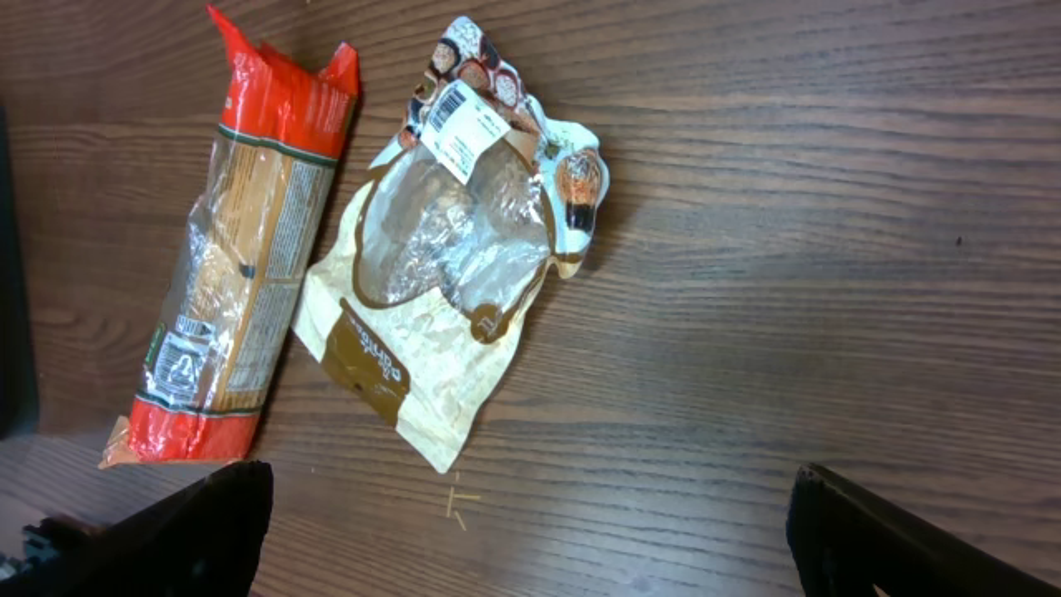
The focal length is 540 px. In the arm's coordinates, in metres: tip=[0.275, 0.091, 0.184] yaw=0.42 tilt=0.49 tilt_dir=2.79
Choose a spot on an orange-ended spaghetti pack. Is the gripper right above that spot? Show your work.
Orange-ended spaghetti pack: at (216, 345)
Where the gripper would land: (665, 331)
Offset right in the image ~ -0.269 m
Offset up in the image ~ -0.019 m
Image right, in the arm's axes = (cos(yaw), sin(yaw)) = (cos(0.42), sin(0.42)) = (0.913, 0.408)
Image up, in the arm's axes = (-sin(yaw), cos(yaw)) = (-0.408, 0.913)
Move = offset right * image right + offset up * image up = -0.269 * (0.913, 0.408) + (-0.019) * (-0.408, 0.913) = (-0.238, -0.127) m
Target = tip + move = (0.275, 0.091) + (-0.238, -0.127) = (0.037, -0.036) m
Length of the move = sqrt((-0.238)**2 + (-0.127)**2) = 0.270 m
Lined up (within 0.02 m)? 0.270 >= 0.02, so no
